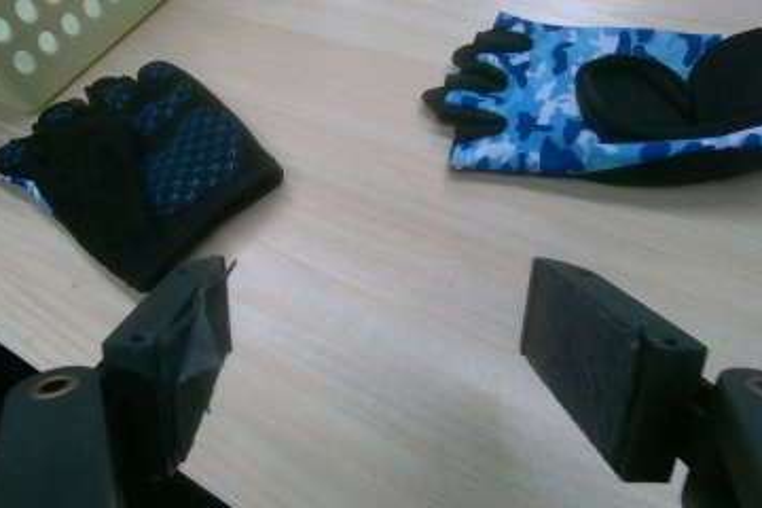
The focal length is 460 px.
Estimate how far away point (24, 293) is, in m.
0.169
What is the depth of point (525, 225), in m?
0.158
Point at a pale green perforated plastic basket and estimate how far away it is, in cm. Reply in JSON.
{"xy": [5, 49], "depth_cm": 19.8}
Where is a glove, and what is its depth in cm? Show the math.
Pixel: (142, 164)
Edges: (65, 226), (217, 101)
Span in pixels = sqrt((217 - 65)^2 + (226 - 101)^2) = 197 px
True span ≈ 7.8 cm
Depth = focal length * true span / span in pixels = 460 * 7.8 / 197 = 18.2 cm
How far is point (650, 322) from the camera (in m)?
0.068
